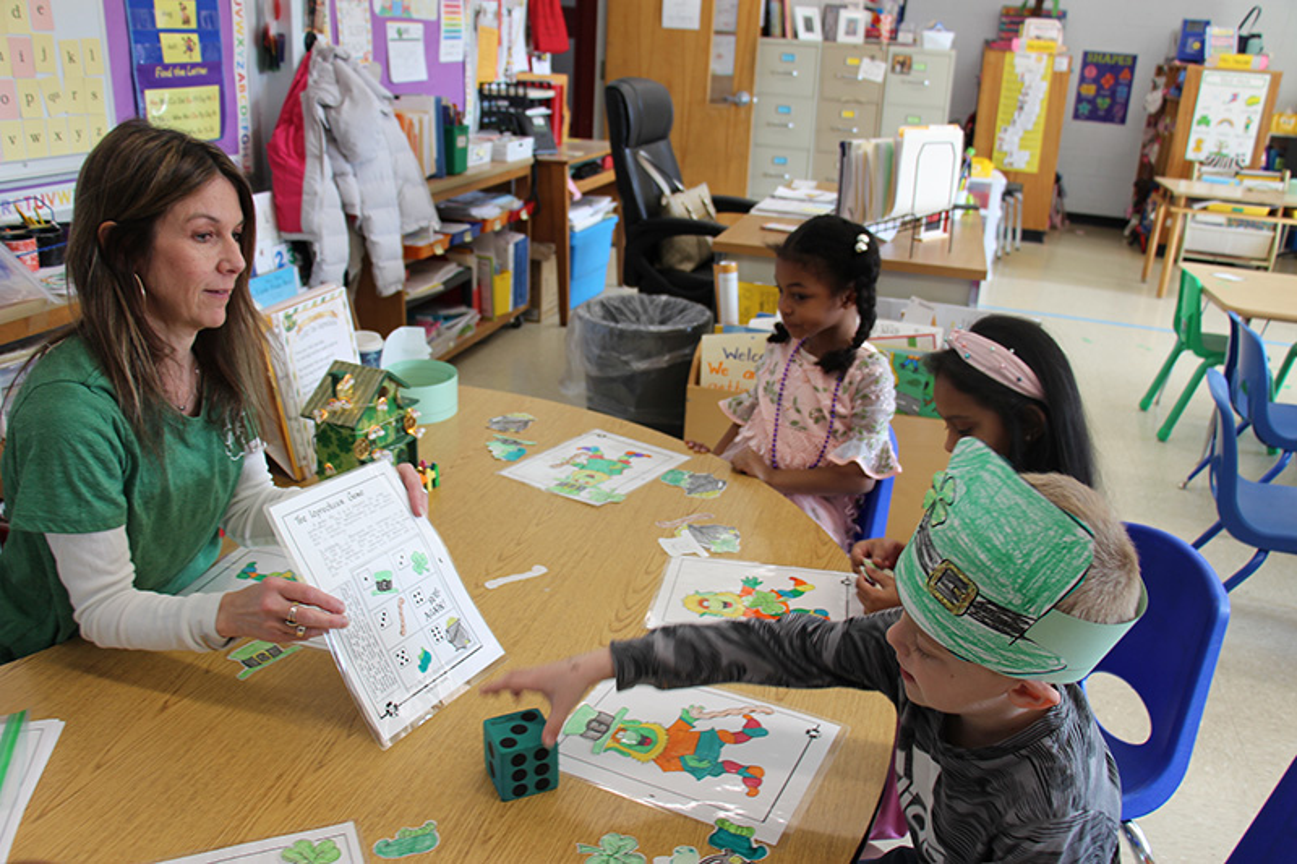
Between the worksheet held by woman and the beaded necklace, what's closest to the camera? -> worksheet held by woman
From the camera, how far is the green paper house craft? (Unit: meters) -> 1.67
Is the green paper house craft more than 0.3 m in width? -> no
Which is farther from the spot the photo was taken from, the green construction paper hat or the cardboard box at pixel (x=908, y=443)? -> cardboard box
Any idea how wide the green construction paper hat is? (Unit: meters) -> 0.22
